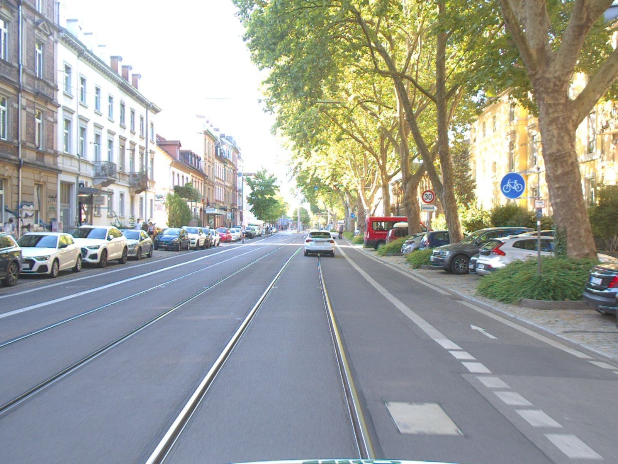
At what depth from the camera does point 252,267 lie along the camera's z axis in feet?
80.5

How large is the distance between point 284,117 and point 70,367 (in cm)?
4044

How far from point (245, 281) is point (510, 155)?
38.7 metres

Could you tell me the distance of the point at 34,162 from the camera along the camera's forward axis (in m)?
33.5

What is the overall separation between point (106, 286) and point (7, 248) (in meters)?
3.00

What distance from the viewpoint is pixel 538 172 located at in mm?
46494

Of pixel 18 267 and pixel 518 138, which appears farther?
pixel 518 138

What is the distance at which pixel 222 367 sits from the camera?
7057 millimetres

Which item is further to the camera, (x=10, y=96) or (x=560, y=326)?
(x=10, y=96)

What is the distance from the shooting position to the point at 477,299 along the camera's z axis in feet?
51.5

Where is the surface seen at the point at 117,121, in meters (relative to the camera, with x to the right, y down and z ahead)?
(-14.85, -8.18, 48.49)

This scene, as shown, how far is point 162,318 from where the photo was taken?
35.5 ft

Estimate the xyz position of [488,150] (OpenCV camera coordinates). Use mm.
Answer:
(17200, -7439, 59657)

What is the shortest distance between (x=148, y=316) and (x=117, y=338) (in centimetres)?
213

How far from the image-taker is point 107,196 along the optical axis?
46.5 m

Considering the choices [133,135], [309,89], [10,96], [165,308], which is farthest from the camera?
[133,135]

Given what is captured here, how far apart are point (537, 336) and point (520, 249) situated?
27.5ft

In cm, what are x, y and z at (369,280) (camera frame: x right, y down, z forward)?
(188, 145, 1941)

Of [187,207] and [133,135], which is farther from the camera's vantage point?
[187,207]

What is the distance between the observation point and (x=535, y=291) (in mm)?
13971

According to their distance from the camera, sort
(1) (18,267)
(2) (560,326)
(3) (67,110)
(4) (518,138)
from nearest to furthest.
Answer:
1. (2) (560,326)
2. (1) (18,267)
3. (3) (67,110)
4. (4) (518,138)

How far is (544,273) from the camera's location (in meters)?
14.1

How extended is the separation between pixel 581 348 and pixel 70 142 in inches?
1407
